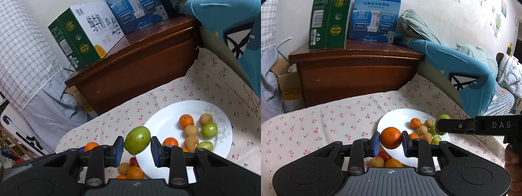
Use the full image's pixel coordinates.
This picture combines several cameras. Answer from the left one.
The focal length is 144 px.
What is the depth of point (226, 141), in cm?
21.4
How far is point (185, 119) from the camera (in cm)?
28.4
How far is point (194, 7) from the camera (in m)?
0.29
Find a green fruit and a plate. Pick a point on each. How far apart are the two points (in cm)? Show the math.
Green fruit: pixel (137, 143), depth ~ 14.1 cm
Plate: pixel (157, 124), depth ~ 33.6 cm
Difference in the image plane ~ 4.9 cm
Depth difference = 33.6 - 14.1 = 19.5 cm
Straight-line distance = sqrt(difference in the image plane**2 + depth difference**2) = sqrt(4.9**2 + 19.5**2) = 20.1 cm
